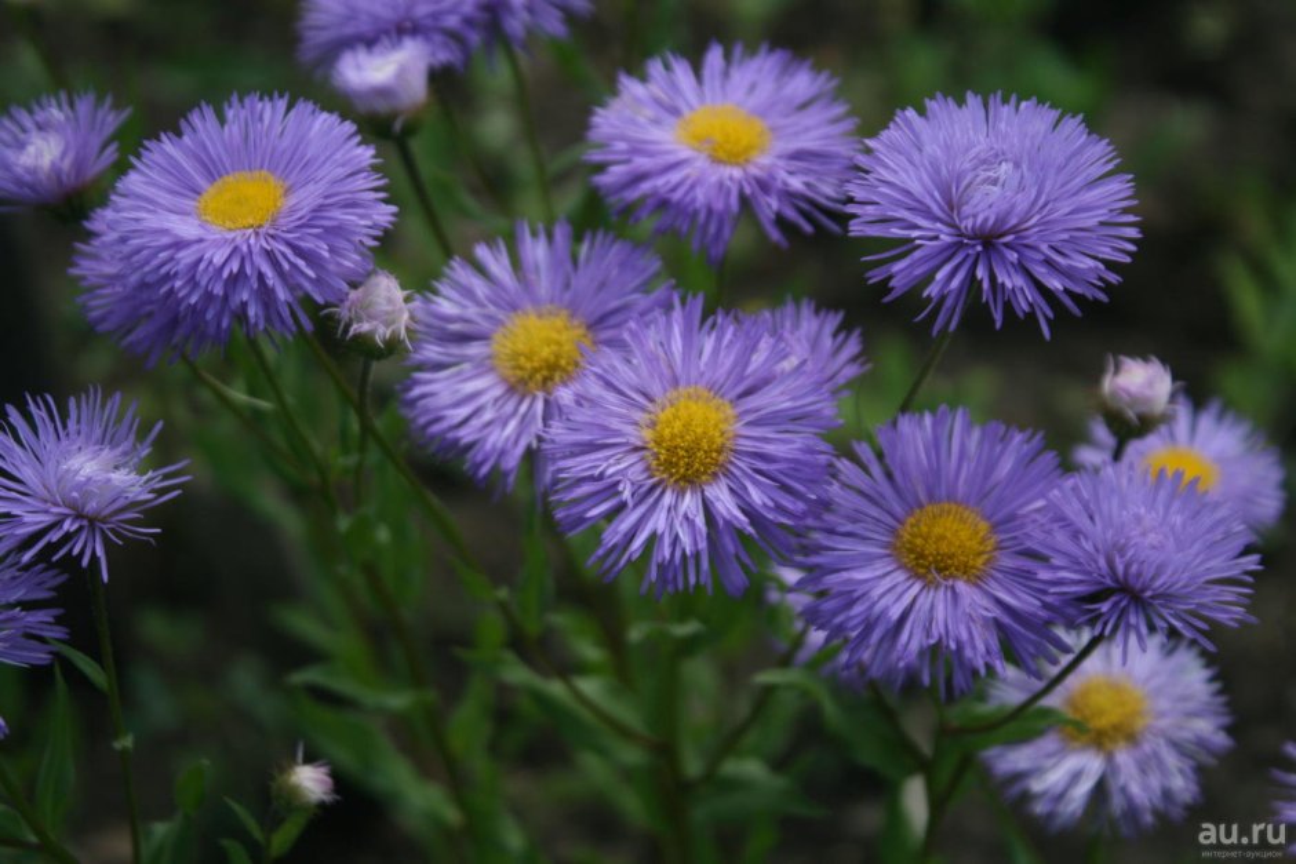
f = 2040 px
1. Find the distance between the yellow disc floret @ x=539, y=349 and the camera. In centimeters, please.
32.1 cm.
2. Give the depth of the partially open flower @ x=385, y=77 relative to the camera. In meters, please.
0.326 m.
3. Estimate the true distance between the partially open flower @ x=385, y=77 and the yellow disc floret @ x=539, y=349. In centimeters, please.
5.1 cm.
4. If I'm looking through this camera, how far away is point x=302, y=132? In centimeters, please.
30.5 cm.
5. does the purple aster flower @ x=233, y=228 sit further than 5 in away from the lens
Yes.
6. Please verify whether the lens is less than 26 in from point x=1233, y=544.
Yes.
